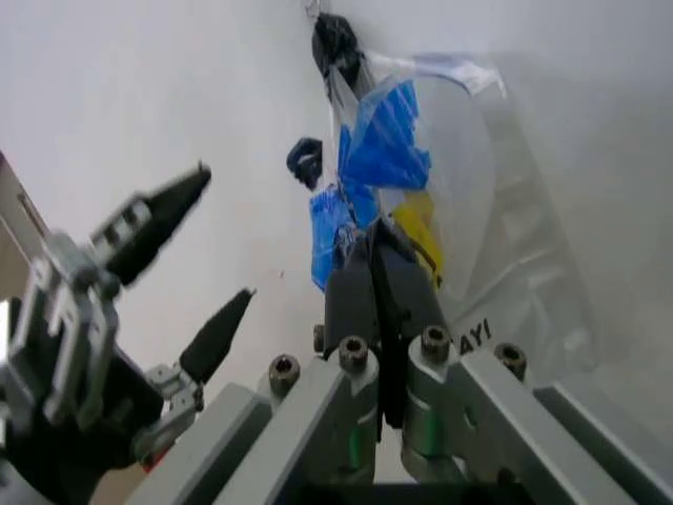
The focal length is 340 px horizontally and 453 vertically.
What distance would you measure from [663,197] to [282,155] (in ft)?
1.44

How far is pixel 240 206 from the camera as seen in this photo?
0.56 meters

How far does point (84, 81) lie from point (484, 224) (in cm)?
69.8

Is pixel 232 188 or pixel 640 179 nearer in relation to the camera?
pixel 640 179

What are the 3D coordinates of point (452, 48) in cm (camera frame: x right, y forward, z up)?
(13.2, 37.3, 16.7)

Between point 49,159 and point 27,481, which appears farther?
point 49,159

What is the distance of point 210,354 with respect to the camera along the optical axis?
25.2 centimetres

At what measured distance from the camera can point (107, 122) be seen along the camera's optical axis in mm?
629

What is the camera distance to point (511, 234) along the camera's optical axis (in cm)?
38.8

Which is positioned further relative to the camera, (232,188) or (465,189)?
(232,188)

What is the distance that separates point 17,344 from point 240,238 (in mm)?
438

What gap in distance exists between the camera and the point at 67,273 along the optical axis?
0.466 feet

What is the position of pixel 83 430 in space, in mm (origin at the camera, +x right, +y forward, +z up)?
(-120, 163, -64)

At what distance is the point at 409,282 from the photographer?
0.370ft

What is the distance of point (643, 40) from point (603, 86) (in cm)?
3.7

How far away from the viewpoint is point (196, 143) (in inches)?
22.19

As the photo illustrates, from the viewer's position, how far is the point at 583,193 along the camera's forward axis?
0.36 m

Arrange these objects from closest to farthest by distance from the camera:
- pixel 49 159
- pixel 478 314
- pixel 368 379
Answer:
pixel 368 379
pixel 478 314
pixel 49 159

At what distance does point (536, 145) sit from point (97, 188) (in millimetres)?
775

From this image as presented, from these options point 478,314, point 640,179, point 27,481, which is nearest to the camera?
point 27,481

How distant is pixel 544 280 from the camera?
389mm

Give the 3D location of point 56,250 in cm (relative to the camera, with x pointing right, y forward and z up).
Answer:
(-11.9, 14.6, 0.1)

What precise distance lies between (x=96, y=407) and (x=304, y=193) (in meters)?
0.37
